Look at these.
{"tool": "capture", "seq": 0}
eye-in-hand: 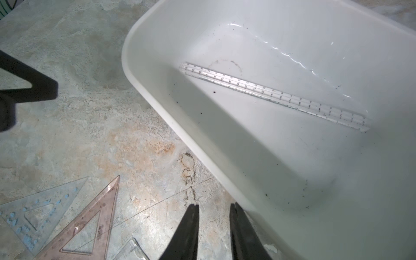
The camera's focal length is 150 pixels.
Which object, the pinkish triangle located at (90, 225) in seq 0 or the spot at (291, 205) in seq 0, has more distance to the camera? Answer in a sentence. That's the pinkish triangle located at (90, 225) in seq 0.
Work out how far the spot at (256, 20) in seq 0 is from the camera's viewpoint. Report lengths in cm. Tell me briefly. 18.0 cm or so.
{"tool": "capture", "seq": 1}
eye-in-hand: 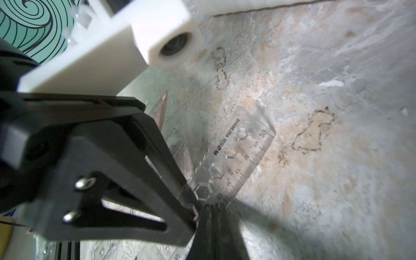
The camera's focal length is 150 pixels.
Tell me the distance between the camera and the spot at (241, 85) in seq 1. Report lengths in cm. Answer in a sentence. The camera is 11.5 cm from the spot at (241, 85) in seq 1.
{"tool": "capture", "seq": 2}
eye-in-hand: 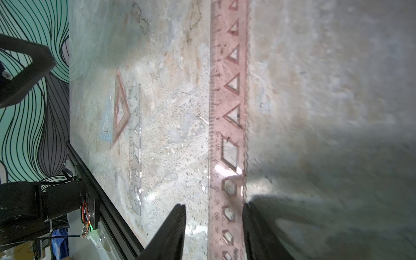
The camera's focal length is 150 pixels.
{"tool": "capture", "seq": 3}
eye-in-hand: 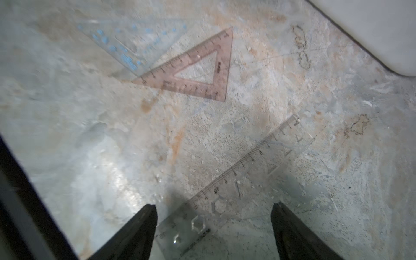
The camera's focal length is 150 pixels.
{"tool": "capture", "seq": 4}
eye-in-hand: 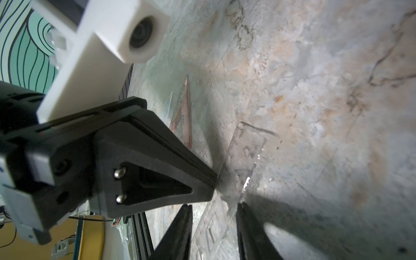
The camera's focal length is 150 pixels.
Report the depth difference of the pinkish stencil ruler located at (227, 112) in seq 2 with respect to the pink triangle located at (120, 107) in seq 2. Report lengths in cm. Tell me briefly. Roughly -11.4 cm.
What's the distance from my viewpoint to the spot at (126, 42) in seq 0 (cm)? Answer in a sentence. Its depth is about 14.1 cm.
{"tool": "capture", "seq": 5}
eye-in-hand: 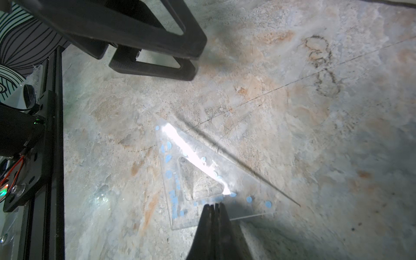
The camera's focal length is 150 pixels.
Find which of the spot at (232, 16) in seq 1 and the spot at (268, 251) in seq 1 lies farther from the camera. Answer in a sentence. It's the spot at (232, 16) in seq 1.
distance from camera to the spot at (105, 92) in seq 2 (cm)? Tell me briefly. 25.8 cm.
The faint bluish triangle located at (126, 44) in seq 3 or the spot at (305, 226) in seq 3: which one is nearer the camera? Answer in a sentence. Pretty sure it's the spot at (305, 226) in seq 3.
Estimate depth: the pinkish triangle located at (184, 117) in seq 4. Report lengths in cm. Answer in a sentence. The pinkish triangle located at (184, 117) in seq 4 sits about 16.6 cm away.
